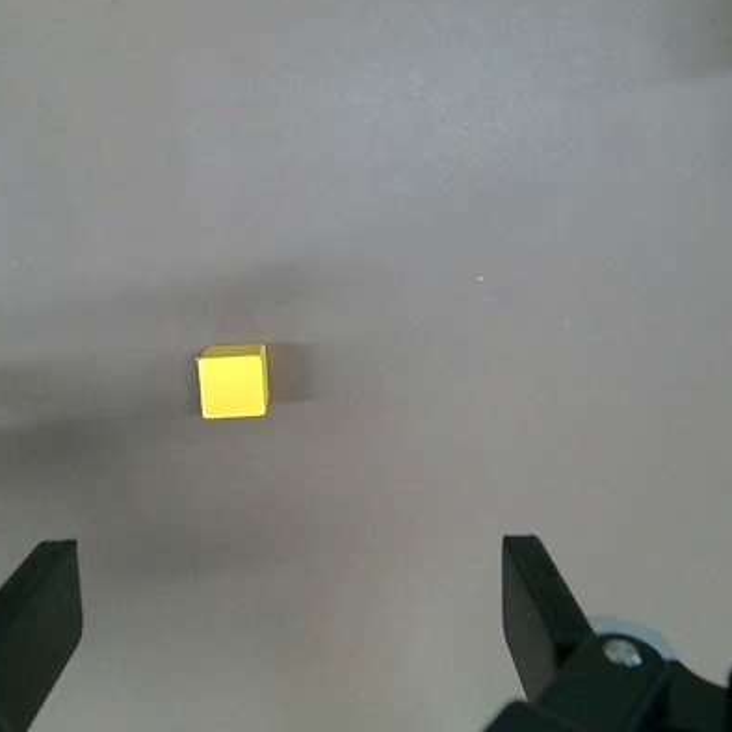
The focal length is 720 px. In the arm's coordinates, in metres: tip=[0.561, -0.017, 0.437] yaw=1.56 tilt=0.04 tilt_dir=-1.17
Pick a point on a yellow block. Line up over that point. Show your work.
Yellow block: pixel (235, 381)
Spot straight below the gripper: (342, 290)
Offset right in the picture ≈ -0.083 m
Offset up in the picture ≈ -0.065 m
Picture right, in the arm's axes = (cos(yaw), sin(yaw)) = (cos(1.56), sin(1.56)) = (0.011, 1.000)
Picture up, in the arm's axes = (-sin(yaw), cos(yaw)) = (-1.000, 0.011)
Move = offset right × picture right + offset up × picture up = -0.083 × (0.011, 1.000) + (-0.065) × (-1.000, 0.011) = (0.064, -0.084) m
New position = tip + move = (0.561, -0.017) + (0.064, -0.084) = (0.625, -0.101) m
Length of the move = √(0.064² + (-0.084)²) = 0.106 m
Lined up before moving (within 0.02 m)? 0.106 ≥ 0.02, so no
